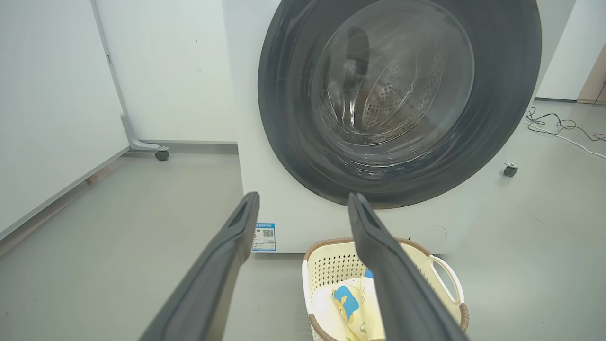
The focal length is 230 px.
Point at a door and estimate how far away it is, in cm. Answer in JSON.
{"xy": [284, 123], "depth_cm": 43.3}
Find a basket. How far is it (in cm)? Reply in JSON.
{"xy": [326, 272], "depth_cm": 55.3}
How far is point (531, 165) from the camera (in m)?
1.171
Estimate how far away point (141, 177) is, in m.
1.019
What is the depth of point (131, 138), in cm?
113.1
